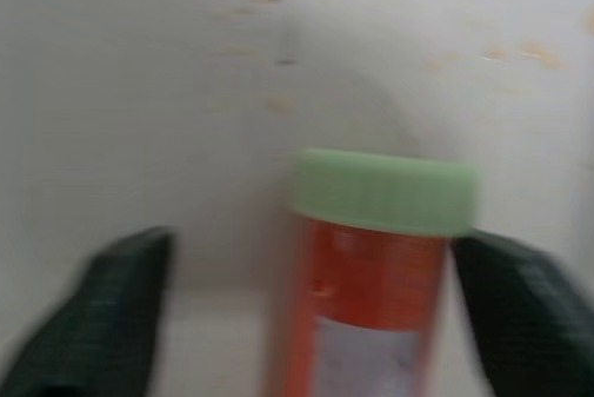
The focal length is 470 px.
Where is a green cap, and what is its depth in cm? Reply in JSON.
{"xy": [379, 192], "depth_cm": 8.6}
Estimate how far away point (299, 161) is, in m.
0.100
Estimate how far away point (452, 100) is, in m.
0.108
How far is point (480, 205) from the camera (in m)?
0.109
